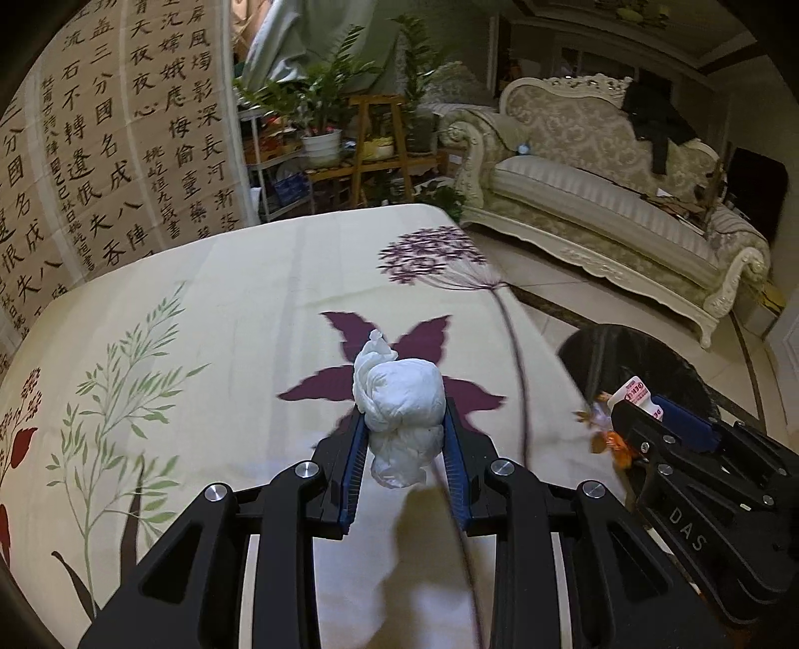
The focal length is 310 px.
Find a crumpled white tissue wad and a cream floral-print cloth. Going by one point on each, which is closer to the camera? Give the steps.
Crumpled white tissue wad: at (399, 405), depth ≈ 10.1 cm
Cream floral-print cloth: at (224, 310), depth ≈ 24.2 cm
Comparison: 10.1 < 24.2
Answer: crumpled white tissue wad
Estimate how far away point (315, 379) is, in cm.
19.2
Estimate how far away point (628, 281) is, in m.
1.190
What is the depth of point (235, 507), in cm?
6.2
